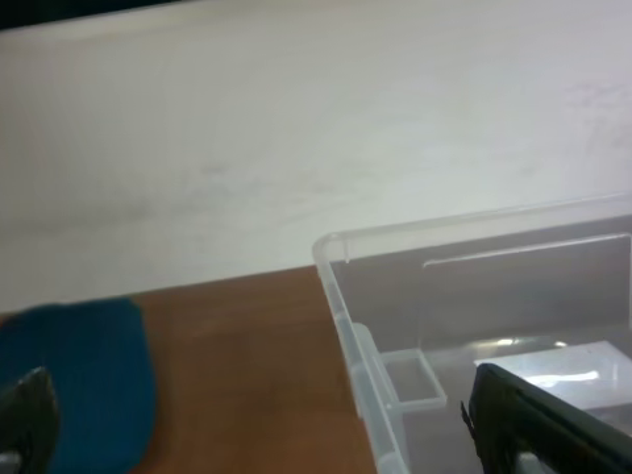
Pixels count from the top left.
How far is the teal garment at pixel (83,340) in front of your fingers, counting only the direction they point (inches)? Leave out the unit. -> 11.0
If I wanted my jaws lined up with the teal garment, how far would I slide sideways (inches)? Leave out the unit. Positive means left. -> +7.5
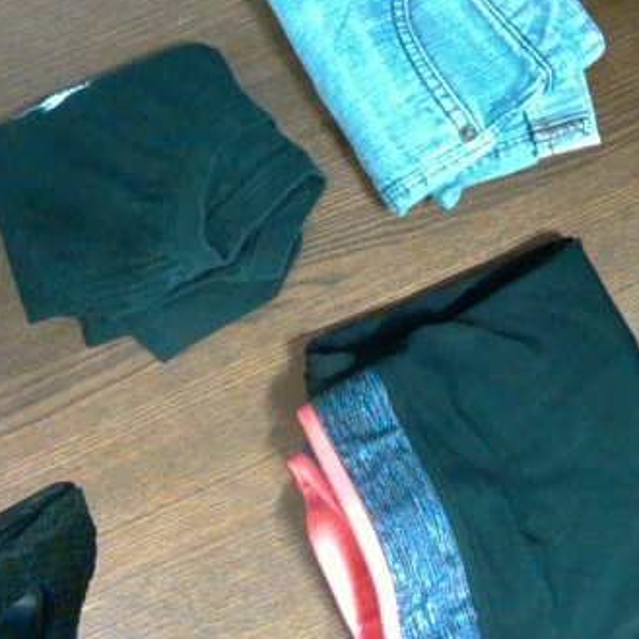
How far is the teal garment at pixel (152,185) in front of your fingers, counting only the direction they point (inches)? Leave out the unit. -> 10.1
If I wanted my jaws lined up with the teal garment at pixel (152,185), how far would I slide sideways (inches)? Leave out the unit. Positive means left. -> +5.1
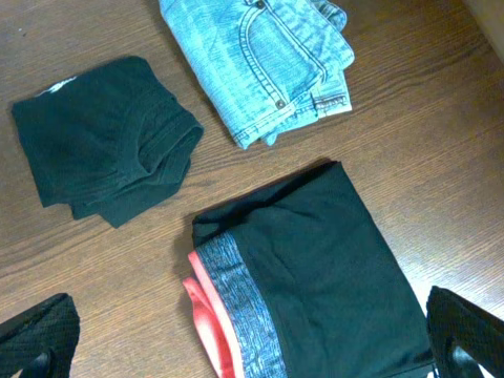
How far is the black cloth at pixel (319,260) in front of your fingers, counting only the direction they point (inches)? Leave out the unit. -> 8.1
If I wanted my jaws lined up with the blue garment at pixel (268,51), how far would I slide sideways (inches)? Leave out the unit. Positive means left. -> -1.1
